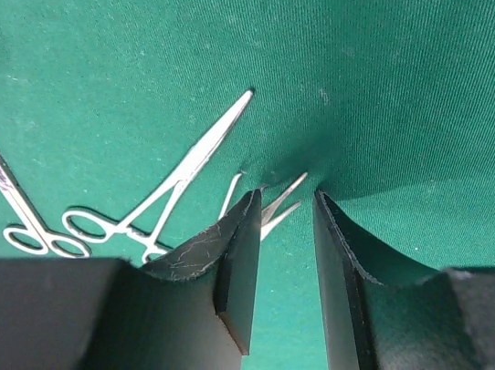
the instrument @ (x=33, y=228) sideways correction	Left: 15.2 cm.
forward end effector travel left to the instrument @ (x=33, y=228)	2.1 cm.
